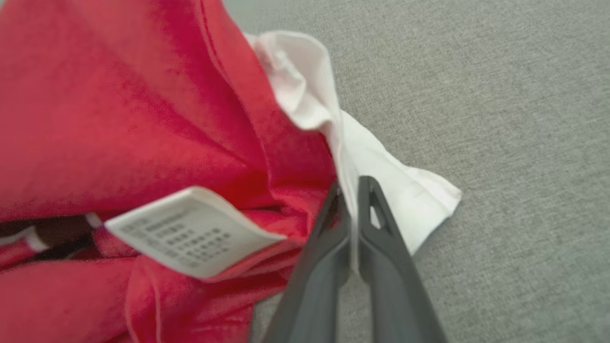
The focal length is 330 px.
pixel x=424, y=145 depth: 137 millimeters.
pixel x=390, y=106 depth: 156 millimeters.
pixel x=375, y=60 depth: 180 millimeters.
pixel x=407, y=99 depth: 155 millimeters.
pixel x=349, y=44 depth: 196 millimeters.
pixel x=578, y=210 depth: 103 millimeters.
